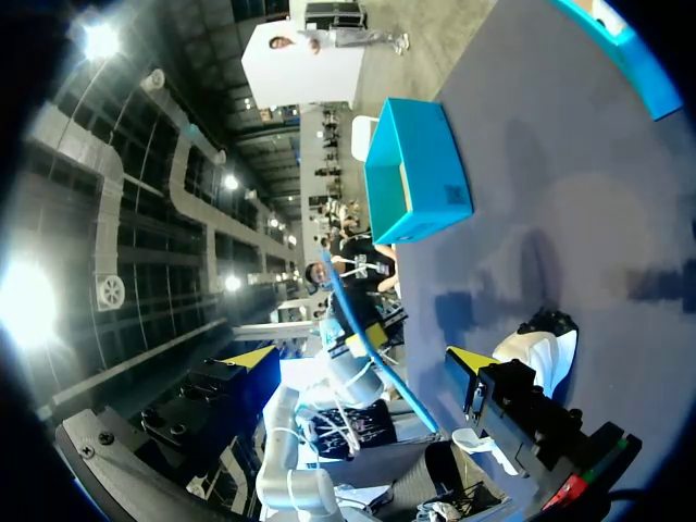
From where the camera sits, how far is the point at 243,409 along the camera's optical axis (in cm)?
6.6

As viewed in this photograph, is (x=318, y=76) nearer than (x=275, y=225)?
Yes

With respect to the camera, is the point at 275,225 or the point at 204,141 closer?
the point at 204,141

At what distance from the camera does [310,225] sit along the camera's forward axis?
7274 millimetres

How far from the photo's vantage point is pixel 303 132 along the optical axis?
6473mm

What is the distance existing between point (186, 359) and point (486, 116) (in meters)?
7.216

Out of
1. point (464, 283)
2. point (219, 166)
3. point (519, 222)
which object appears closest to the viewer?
point (519, 222)

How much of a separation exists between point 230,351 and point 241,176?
20.306 feet

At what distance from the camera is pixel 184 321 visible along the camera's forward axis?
4798 millimetres

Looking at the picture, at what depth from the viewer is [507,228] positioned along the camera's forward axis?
334mm

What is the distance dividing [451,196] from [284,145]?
26.682 feet

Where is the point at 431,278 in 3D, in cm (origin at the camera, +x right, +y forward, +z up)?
(20.5, 67.0, -3.5)

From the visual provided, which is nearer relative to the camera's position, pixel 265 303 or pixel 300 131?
pixel 300 131

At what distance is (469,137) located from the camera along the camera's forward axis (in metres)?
0.379

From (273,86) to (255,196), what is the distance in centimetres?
411.2

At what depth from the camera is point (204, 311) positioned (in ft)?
18.532

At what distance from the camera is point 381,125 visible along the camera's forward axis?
20.58 inches

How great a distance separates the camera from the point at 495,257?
37.7 centimetres

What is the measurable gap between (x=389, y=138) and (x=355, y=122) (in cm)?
129.0

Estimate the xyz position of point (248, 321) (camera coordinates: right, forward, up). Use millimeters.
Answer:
(-3988, 7115, -1876)

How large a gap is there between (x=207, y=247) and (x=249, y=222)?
2.051 meters

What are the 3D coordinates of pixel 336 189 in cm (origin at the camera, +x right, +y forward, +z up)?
(-86.6, 715.6, 253.9)

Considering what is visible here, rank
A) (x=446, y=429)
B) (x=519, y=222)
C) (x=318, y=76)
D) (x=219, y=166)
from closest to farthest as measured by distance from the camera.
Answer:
(x=519, y=222), (x=446, y=429), (x=318, y=76), (x=219, y=166)
